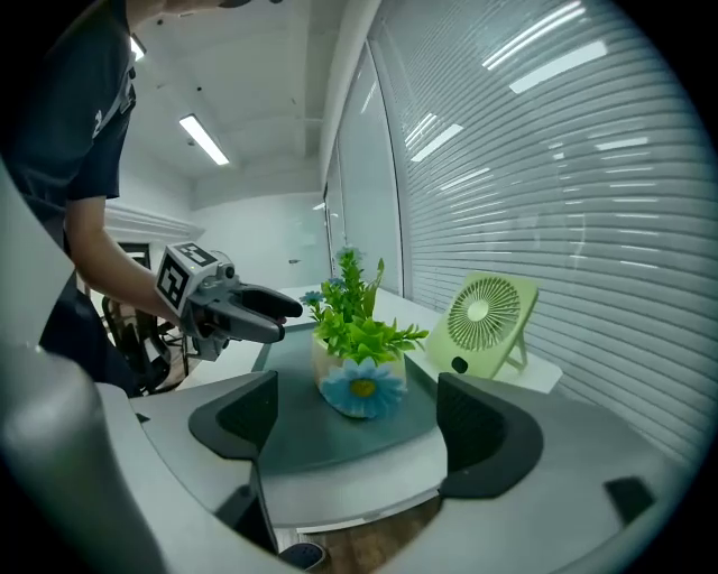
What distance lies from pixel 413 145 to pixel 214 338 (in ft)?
2.461

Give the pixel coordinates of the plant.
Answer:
(361, 330)

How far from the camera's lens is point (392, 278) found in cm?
80.9

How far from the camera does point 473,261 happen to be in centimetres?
37.9

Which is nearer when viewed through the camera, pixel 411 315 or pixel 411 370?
pixel 411 370

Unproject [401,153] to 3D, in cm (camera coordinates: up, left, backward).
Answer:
(54.0, -16.3, -55.3)

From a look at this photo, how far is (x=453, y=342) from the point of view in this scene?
0.771 ft

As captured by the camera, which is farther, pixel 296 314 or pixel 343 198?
pixel 343 198

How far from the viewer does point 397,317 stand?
484 mm

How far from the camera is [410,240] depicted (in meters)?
0.644

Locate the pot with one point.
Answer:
[350,361]

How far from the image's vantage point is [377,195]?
0.823m

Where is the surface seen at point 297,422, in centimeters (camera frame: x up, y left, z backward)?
(-14.7, 6.8, -15.4)

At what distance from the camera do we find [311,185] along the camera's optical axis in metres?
3.295

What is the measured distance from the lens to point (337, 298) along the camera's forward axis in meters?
0.188

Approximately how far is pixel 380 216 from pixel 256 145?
139.41 inches

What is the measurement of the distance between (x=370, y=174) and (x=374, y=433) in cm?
107.0

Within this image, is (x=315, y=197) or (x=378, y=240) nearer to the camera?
(x=378, y=240)

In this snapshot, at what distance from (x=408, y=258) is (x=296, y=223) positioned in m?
3.363
